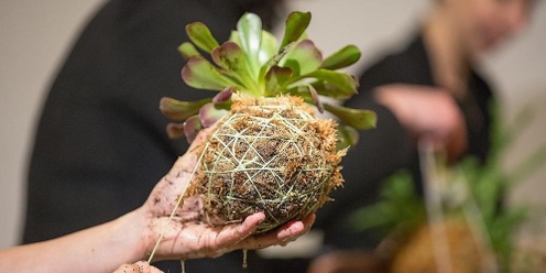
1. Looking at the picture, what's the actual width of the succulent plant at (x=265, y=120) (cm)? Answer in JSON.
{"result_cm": 14.8}
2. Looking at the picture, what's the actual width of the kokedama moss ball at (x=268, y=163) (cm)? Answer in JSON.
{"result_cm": 10.8}
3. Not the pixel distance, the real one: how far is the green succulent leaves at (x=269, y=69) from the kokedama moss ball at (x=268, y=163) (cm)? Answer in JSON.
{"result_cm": 7.2}
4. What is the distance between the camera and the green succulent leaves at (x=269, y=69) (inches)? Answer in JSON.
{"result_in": 33.4}
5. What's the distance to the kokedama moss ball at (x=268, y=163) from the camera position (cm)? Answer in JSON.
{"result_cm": 81.6}
